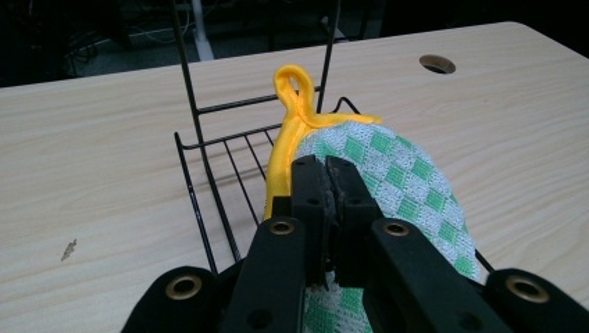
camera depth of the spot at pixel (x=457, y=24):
102.5cm
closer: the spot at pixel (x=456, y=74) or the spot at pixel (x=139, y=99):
The spot at pixel (x=139, y=99)
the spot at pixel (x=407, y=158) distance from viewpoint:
14.5cm
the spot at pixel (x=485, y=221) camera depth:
25.3cm
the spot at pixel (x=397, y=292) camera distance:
5.9cm
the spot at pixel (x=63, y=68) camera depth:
126.7cm
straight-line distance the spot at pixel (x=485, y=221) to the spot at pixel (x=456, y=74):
23.2cm
